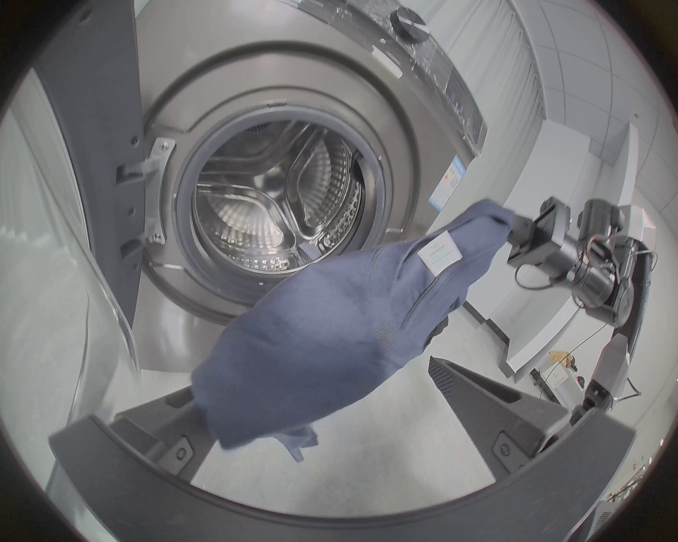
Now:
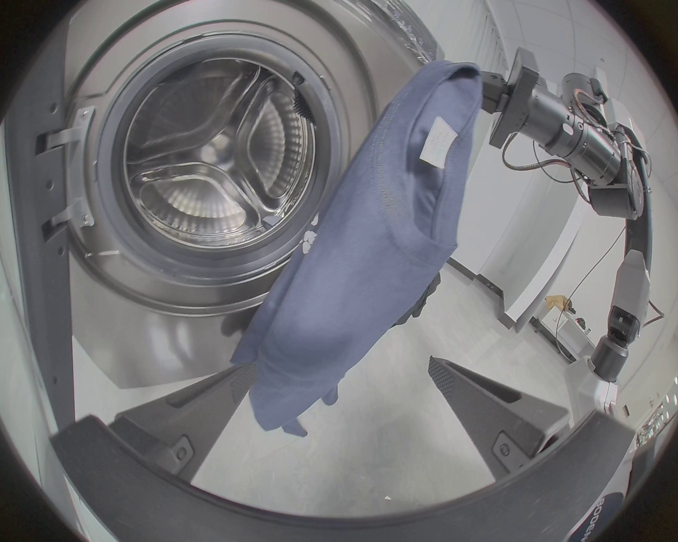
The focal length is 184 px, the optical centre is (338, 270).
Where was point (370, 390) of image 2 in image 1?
[364, 412]
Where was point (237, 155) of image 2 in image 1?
[287, 187]
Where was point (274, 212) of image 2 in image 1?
[309, 240]
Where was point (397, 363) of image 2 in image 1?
[392, 393]
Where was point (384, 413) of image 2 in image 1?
[372, 436]
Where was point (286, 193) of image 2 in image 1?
[322, 224]
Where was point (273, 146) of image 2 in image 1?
[317, 178]
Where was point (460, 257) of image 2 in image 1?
[472, 301]
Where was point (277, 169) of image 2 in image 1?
[317, 200]
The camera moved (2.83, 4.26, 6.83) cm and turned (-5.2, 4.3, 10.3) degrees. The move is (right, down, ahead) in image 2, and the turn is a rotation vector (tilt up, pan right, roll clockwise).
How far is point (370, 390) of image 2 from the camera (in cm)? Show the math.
Match in image 1: (364, 412)
Lens distortion: too large to triangulate
Depth ≈ 49.9 cm
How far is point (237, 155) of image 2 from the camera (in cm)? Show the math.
Match in image 1: (287, 187)
Lens distortion: too large to triangulate
Depth ≈ 38.3 cm
